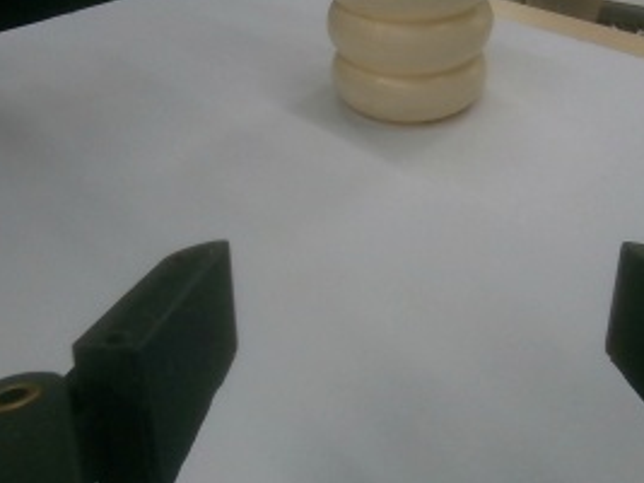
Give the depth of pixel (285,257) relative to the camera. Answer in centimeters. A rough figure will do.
25
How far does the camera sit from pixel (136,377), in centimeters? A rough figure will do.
7
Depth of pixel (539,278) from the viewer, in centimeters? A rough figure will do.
23
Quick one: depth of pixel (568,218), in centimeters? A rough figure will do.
25
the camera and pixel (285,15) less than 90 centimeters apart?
Yes
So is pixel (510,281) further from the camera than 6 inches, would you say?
Yes
